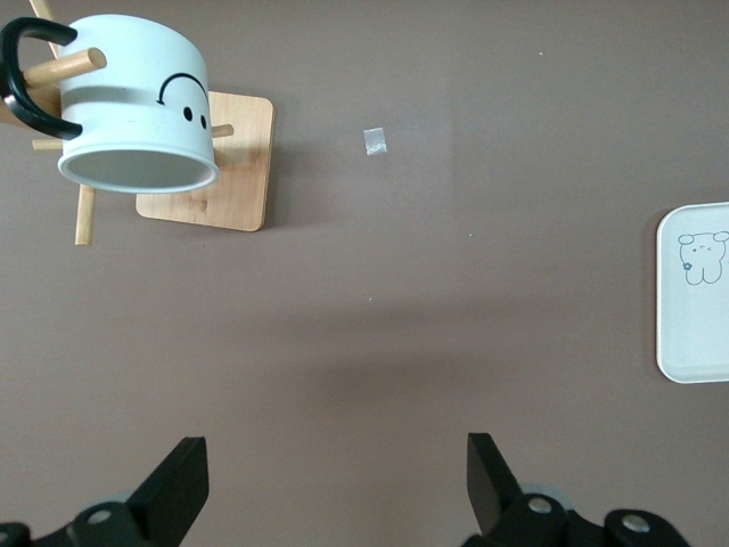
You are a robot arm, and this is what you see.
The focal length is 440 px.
Operator: Move the end effector until it points at the cup @ (138, 108) — how far in each direction, sideways and vertical? (Unit: millimeters) A rough figure will do. Return JSON. Count right and up as positive.
Robot: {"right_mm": -125, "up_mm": 153}
Operator: Give the vertical distance between the gripper's pointing direction and the small pale scrap @ (374, 141) in the hand-mounted camera view. (Unit: millimeters) A rough figure will do. Return JSON. Count up as positive.
Robot: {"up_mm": 194}
Operator: Is the small pale scrap @ (374, 141) positioned to the left or right of the gripper in this frame? Return JSON.
Robot: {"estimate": "right"}
Operator: The cup @ (138, 108): still ahead of the fingertips after they advance 65 millimetres in the direction they face? Return JSON.
Robot: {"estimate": true}
